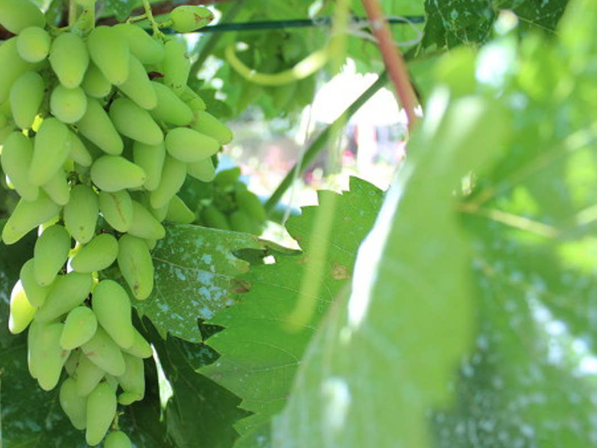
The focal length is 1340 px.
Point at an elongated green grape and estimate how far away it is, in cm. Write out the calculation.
Pixel: (113, 312)
Edges: (102, 280), (127, 348)
Size in pixels = √((127 − 102)² + (348 − 280)²) = 72 px
Actual size ≈ 2.7 cm
Depth = focal length × actual size / size in pixels = 1340 × 2.7 / 72 = 50.3 cm
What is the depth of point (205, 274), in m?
0.568
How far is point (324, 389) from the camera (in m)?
0.377
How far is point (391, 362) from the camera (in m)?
0.356
